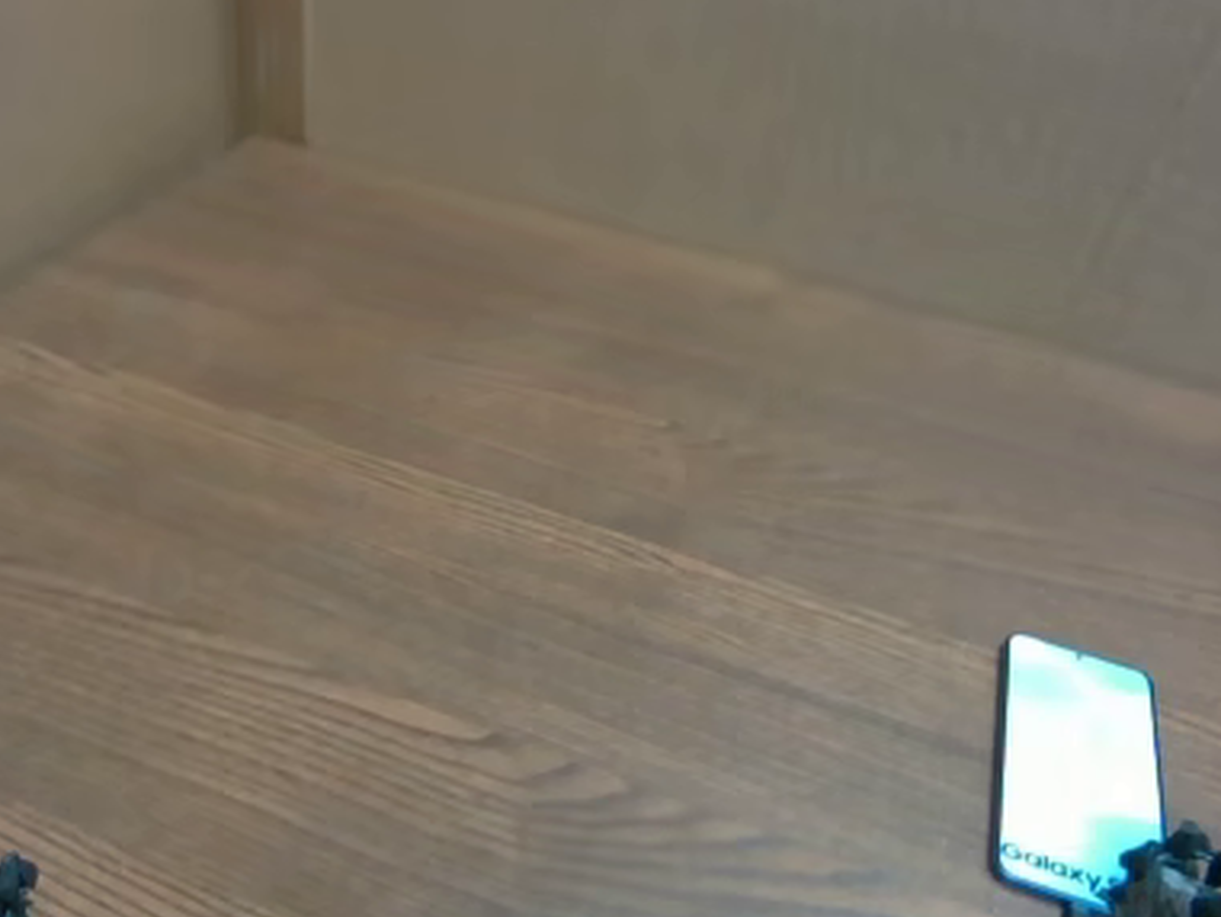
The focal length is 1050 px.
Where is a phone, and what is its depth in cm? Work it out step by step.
Pixel: (1078, 745)
Endpoints: (996, 771), (1160, 777)
Size in pixels = √((1160 - 996)² + (777 - 771)²) = 164 px
Physical size ≈ 8.1 cm
Depth = focal length × physical size / size in pixels = 1050 × 8.1 / 164 = 51.9 cm
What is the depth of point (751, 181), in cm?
83.0
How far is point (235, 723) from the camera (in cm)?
48.1
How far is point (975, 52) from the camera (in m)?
0.725
